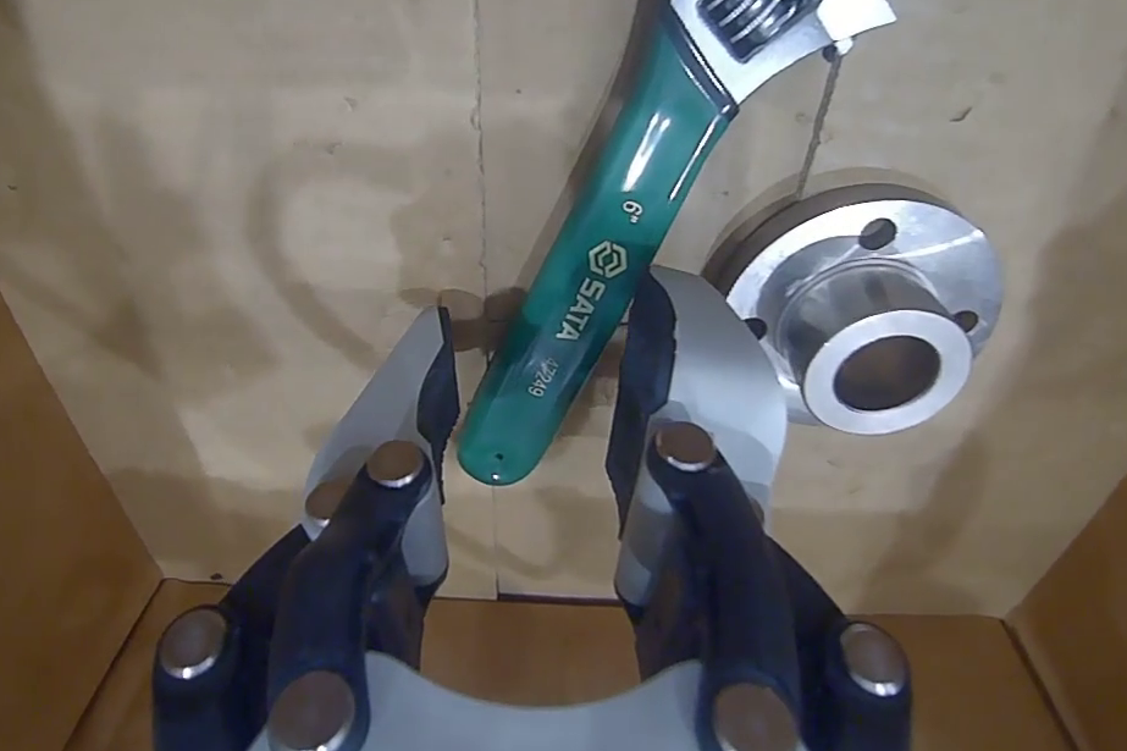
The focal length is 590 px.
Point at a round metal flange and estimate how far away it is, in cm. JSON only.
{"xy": [869, 296], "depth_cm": 10.5}
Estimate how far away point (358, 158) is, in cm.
11.4
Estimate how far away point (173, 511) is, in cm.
17.8
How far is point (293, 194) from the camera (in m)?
0.119
